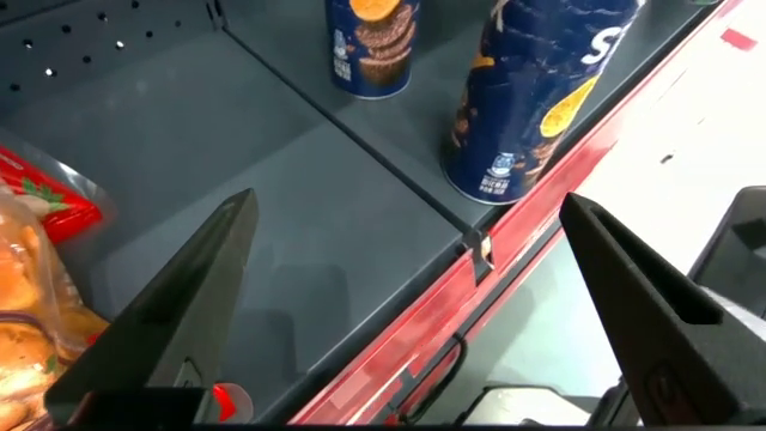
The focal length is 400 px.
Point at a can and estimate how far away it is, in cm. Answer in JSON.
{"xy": [548, 37], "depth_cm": 17.7}
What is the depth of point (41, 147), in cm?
25.8
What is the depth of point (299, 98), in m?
0.30
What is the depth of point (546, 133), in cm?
21.3
